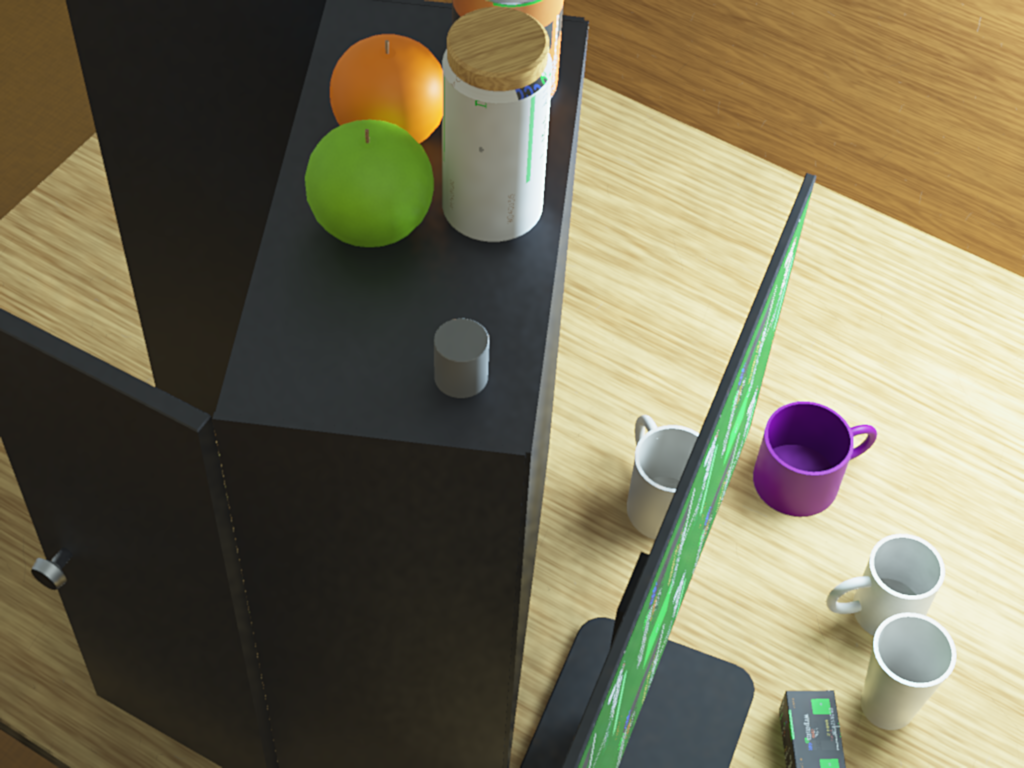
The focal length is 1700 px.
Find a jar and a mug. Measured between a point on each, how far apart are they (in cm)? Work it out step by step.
Jar: pixel (495, 123), depth ~ 101.2 cm
Mug: pixel (807, 449), depth ~ 169.4 cm
Difference in the image plane ~ 37.7 cm
Depth difference = 169.4 - 101.2 = 68.2 cm
Total distance = sqrt(difference in the image plane**2 + depth difference**2) = sqrt(37.7**2 + 68.2**2) = 77.9 cm
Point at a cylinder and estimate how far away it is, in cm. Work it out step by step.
Position in the image: (461, 358)
Edges: (461, 319), (461, 397)
Size in the image = 397 - 319 = 78 px
True size ~ 4.8 cm
Depth = focal length * true size / size in the image = 1700 * 4.8 / 78 = 104.6 cm
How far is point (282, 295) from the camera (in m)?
1.075
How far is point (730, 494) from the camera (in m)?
1.664
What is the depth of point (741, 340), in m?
1.172
